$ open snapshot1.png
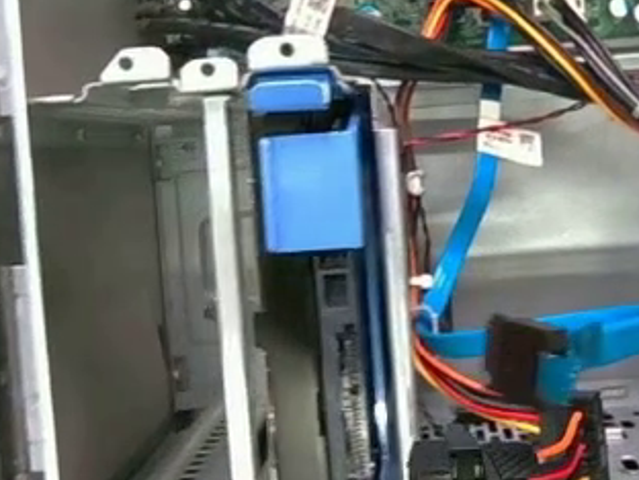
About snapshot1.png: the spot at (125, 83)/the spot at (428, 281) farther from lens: spot at (428, 281)
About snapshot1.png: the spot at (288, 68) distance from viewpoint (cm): 18
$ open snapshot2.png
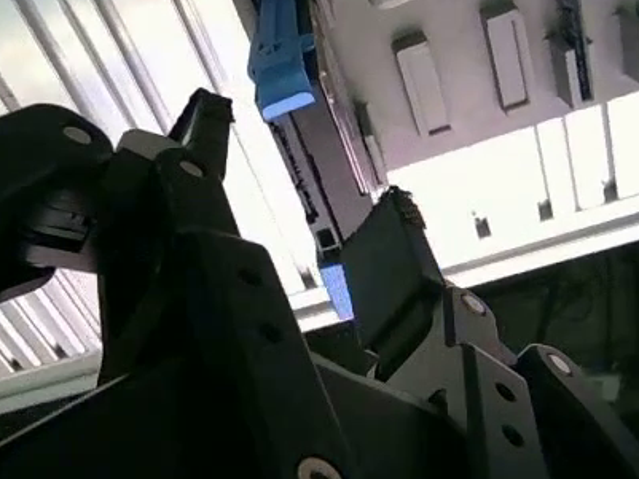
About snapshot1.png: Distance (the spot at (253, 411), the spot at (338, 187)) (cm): 6
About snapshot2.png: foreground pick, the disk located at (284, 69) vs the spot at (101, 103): disk located at (284, 69)
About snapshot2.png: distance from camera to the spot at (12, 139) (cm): 9
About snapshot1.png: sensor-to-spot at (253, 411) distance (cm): 20
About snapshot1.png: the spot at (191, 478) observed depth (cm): 26
